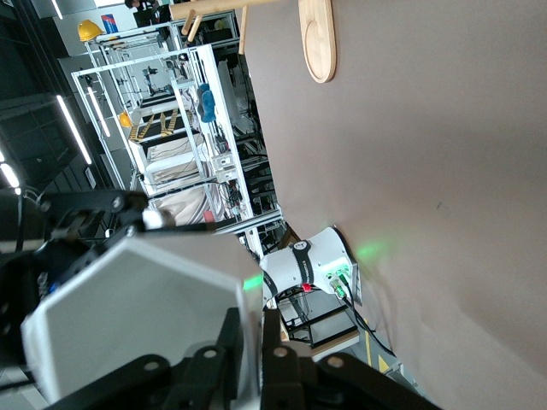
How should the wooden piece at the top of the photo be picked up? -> Grip it gently across its narrow width.
So how far away from us is point (302, 397) in this picture? A rough figure will do. -> 9 cm
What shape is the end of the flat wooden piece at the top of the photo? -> Its end is rounded.
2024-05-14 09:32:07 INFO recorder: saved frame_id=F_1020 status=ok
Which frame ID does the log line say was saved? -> The saved frame ID is F_1020.
What's the depth of the green light at (334, 270) in this frame? A rough figure will do. -> 97 cm
Which is closest to the camera between point (455, 169) and point (421, 202)? -> Point (455, 169)
Compute the depth of point (411, 328) in camera coordinates. A rough figure will do. -> 74 cm
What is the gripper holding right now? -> The gripper doesn't appear to be holding anything.
